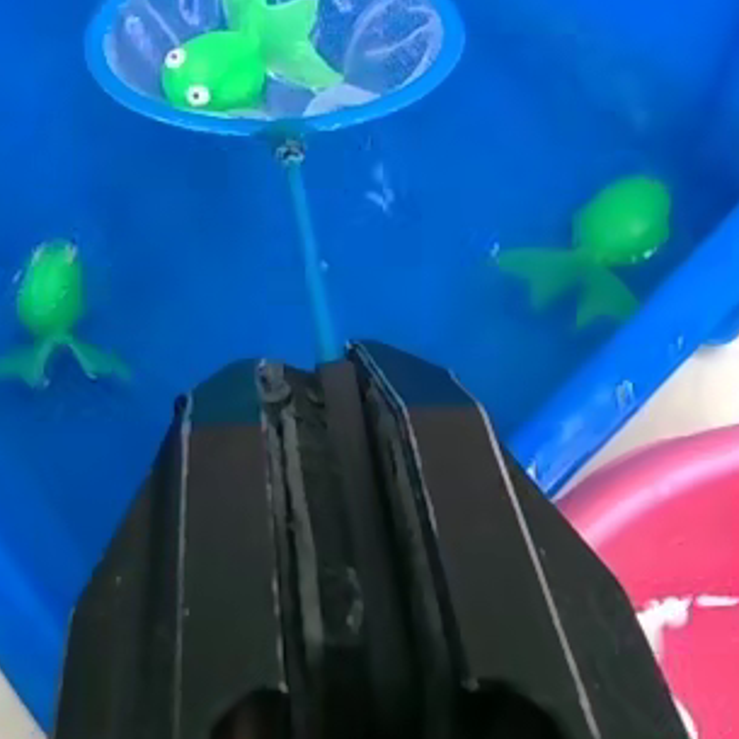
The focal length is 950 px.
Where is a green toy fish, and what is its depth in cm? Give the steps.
Pixel: (214, 73)
Opposite edges: (164, 59), (316, 17)
Size in pixels = sqrt((316 - 164)^2 + (59 - 17)^2) = 158 px
Real size ≈ 3.3 cm
Distance from the camera = focal length * real size / size in pixels = 950 * 3.3 / 158 = 19.8 cm
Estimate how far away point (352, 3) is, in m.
0.20
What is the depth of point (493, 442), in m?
0.07
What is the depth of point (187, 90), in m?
0.20
